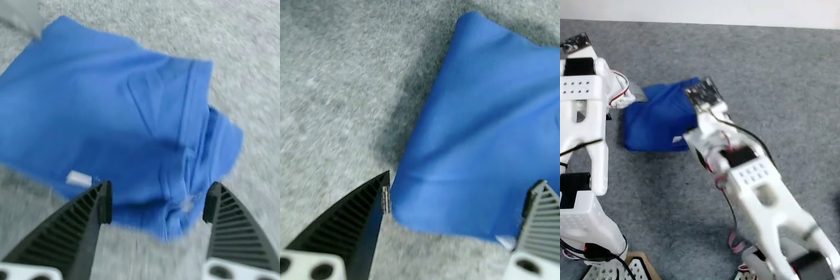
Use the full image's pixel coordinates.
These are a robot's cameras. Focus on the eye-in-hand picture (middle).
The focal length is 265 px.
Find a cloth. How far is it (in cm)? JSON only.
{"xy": [497, 129], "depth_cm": 15.2}
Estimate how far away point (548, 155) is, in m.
0.164
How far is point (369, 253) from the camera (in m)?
0.102
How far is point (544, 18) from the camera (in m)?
0.174
